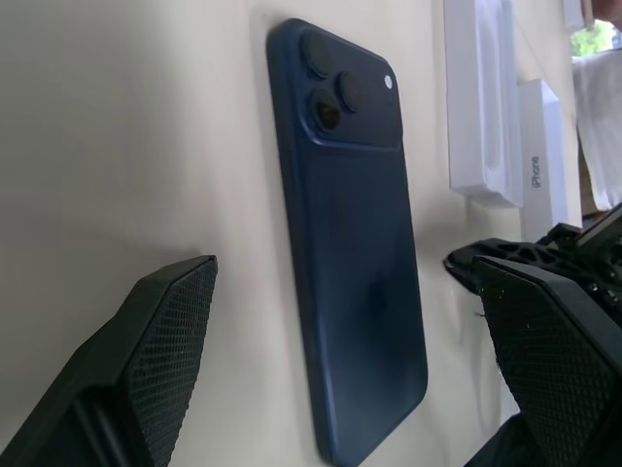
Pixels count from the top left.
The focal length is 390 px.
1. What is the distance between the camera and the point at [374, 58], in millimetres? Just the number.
157
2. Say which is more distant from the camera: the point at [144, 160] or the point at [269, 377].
point at [269, 377]
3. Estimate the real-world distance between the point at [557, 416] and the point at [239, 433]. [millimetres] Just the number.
77
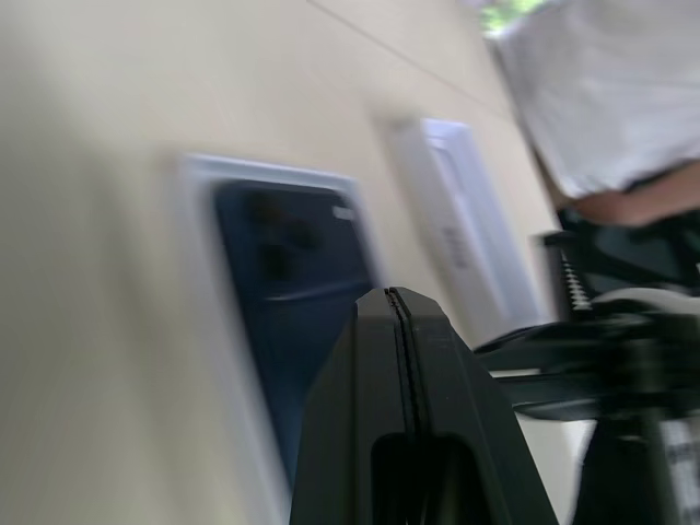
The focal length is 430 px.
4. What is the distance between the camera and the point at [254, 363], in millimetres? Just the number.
134
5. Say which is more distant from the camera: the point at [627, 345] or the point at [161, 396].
point at [627, 345]
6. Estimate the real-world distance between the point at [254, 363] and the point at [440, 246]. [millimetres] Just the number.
168
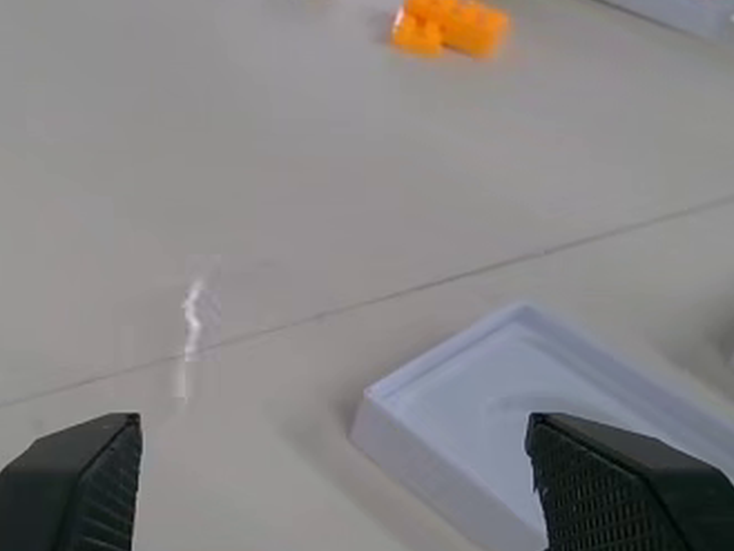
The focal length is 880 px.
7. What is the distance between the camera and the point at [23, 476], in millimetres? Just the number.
72
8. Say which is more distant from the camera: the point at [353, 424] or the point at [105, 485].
point at [353, 424]
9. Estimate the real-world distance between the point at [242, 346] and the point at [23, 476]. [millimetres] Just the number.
206
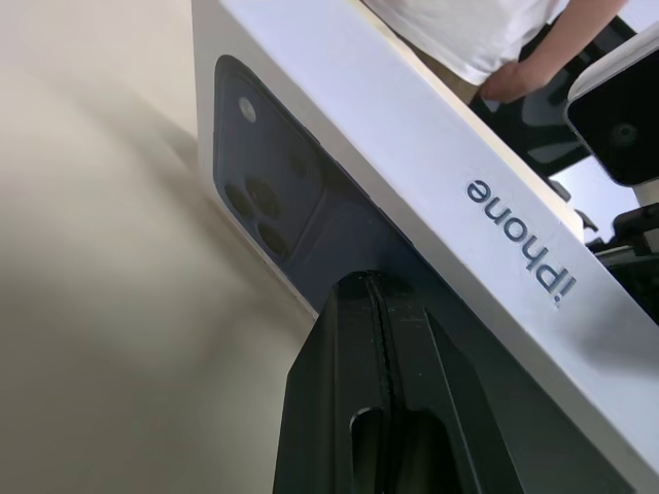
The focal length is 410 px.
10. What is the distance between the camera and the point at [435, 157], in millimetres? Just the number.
83
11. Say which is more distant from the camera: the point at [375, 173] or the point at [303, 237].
point at [303, 237]
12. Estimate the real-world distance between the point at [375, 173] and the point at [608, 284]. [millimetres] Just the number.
54
